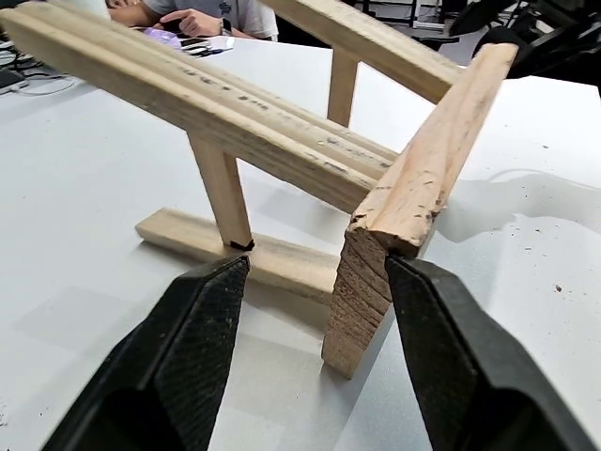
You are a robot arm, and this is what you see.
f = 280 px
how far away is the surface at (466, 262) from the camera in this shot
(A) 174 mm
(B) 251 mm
(B)
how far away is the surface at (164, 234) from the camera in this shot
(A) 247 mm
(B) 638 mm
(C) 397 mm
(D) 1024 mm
(A)
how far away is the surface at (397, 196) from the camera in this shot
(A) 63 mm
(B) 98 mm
(B)
